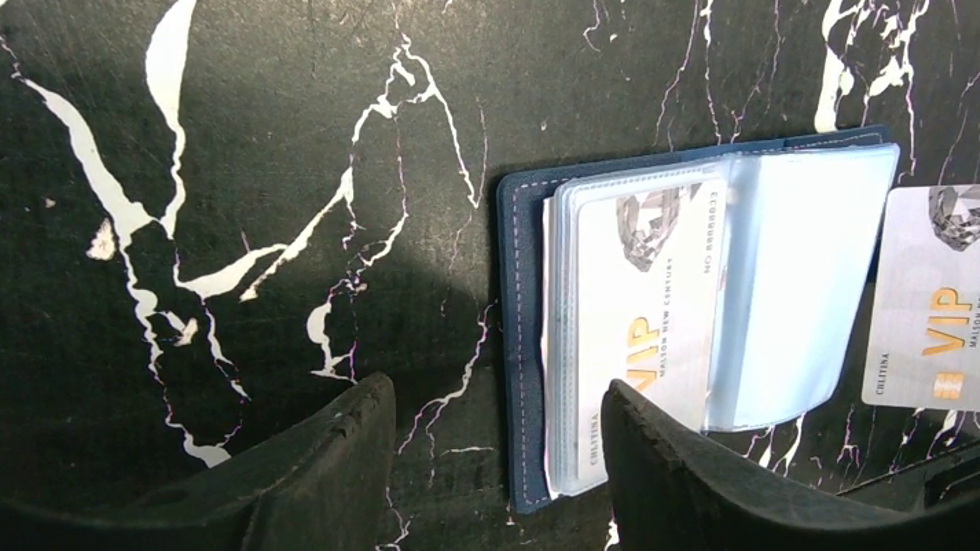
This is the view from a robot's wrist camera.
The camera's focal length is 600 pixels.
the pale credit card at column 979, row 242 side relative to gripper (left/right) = right
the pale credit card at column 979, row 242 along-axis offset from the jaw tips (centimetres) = 6
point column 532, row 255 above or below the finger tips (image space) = above
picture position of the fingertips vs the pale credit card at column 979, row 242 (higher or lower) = lower
